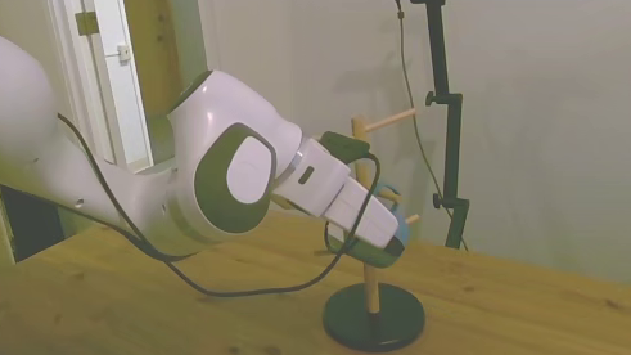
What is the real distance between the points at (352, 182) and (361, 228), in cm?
4.7
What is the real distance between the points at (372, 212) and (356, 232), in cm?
2.5
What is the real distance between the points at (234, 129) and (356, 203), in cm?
14.5
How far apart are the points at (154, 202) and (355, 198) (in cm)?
20.4
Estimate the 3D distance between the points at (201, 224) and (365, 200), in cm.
17.1
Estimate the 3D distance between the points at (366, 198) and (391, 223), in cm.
3.8
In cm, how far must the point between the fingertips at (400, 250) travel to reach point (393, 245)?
2.4
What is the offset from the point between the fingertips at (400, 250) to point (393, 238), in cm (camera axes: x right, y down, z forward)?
-1.4, -1.9, -2.0
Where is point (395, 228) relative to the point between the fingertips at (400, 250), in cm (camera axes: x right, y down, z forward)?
-4.4, -5.2, -12.7
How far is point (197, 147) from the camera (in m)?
0.486
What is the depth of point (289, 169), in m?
0.540
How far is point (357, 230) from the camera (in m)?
0.513
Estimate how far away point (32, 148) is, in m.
0.413
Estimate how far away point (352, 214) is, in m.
0.512
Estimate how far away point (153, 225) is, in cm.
52.1
